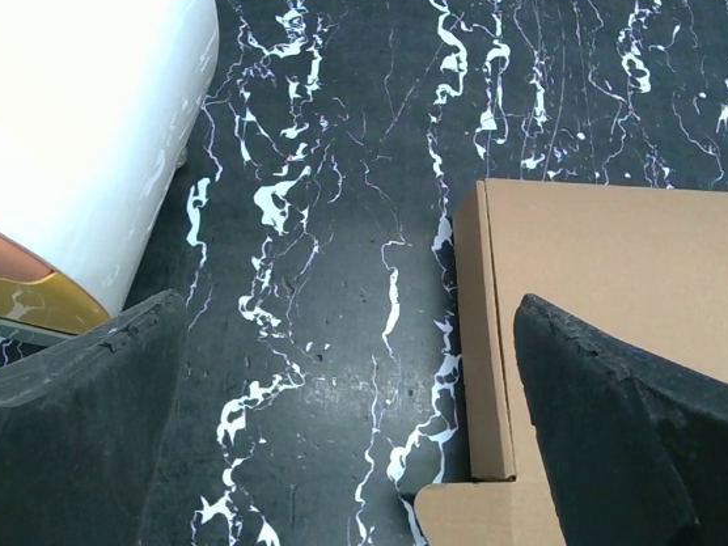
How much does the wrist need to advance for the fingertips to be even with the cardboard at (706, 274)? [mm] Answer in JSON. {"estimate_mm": 131}
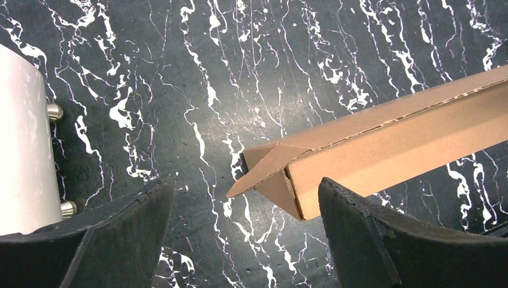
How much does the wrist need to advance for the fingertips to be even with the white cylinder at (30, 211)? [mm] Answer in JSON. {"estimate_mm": 10}
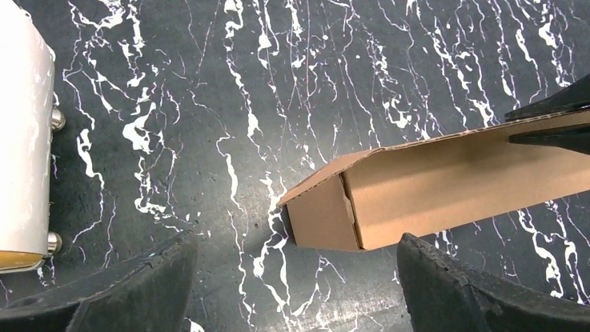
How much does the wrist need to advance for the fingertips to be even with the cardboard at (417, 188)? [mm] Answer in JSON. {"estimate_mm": 74}
